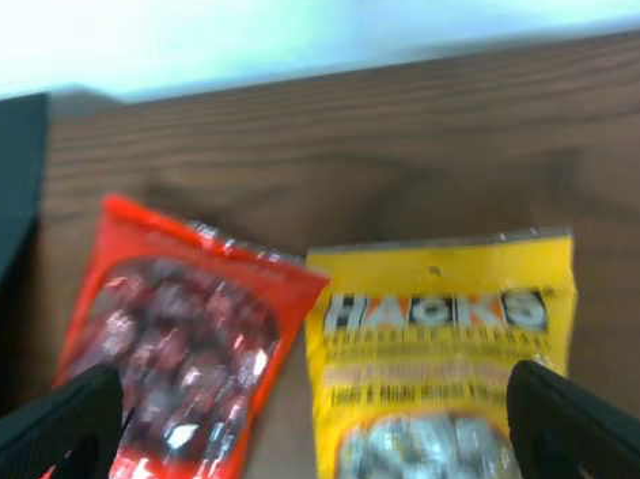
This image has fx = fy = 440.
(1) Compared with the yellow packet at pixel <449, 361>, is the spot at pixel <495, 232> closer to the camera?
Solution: nope
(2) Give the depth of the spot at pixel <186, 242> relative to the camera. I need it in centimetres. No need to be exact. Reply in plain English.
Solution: Approximately 20 centimeters.
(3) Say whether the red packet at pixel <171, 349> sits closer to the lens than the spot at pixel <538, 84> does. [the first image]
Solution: yep
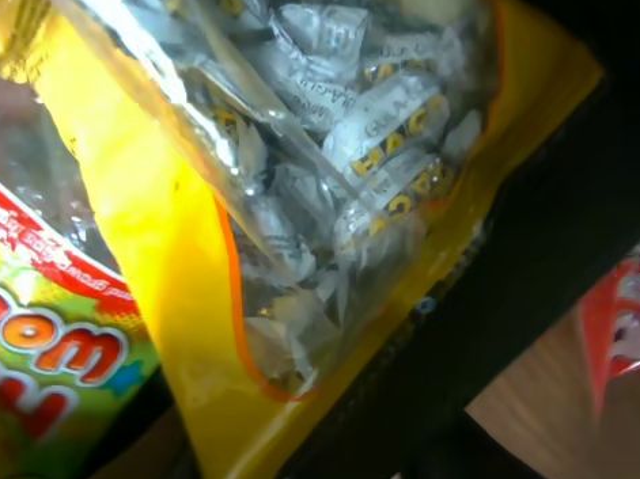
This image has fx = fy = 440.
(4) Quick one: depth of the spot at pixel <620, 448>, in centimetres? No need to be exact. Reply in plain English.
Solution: It's roughly 18 centimeters from the lens.
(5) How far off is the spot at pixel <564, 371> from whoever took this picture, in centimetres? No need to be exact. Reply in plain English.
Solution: Roughly 17 centimeters.
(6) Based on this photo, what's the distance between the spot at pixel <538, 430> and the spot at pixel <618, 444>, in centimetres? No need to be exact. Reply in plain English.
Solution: Just about 4 centimeters.
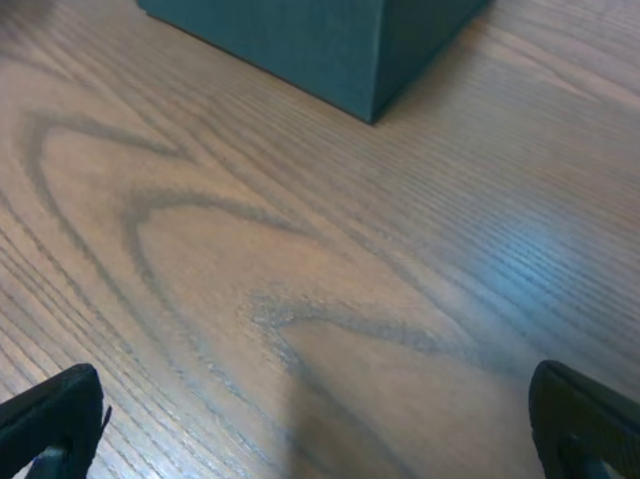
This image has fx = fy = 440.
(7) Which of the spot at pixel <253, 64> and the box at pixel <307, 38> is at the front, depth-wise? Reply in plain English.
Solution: Pretty sure it's the box at pixel <307, 38>.
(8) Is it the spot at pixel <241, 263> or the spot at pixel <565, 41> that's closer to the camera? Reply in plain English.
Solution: The closer one is the spot at pixel <241, 263>.
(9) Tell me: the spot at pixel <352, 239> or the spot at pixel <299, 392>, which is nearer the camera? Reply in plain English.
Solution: Pretty sure it's the spot at pixel <299, 392>.
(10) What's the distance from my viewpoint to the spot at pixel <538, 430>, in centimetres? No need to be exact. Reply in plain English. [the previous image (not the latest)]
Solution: Estimated at 17 centimeters.
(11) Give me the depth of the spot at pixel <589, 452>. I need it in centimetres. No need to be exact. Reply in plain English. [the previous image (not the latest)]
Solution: Depth: 18 centimeters.
